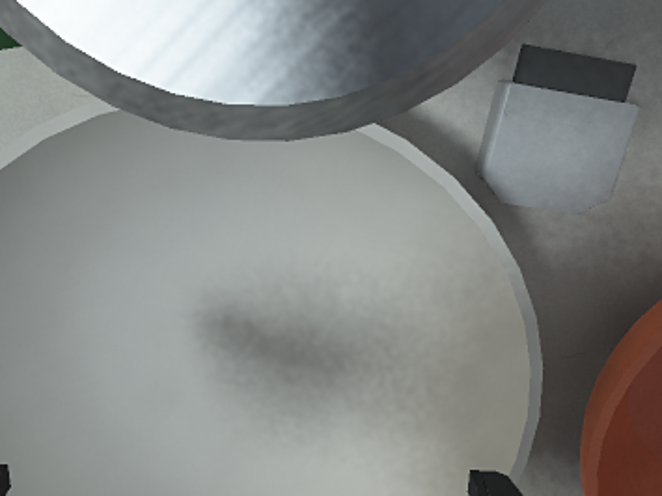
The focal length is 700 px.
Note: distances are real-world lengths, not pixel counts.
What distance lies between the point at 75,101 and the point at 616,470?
18.7 cm

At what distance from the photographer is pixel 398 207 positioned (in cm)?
17.5

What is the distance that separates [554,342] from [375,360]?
0.054 m

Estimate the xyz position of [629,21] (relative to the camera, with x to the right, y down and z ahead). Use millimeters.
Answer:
(76, -58, 181)

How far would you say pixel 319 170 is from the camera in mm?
175

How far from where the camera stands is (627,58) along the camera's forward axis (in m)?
0.184

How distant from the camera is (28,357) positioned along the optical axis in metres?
0.190

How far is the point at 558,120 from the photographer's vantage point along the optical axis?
0.179 meters

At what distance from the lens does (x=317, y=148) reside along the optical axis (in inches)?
6.55

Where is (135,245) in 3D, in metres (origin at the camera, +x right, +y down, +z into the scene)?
(-0.054, -0.001, 0.191)

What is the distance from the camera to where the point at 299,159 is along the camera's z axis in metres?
0.172

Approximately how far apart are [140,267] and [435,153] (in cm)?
8.7

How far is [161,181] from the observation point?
17.9cm
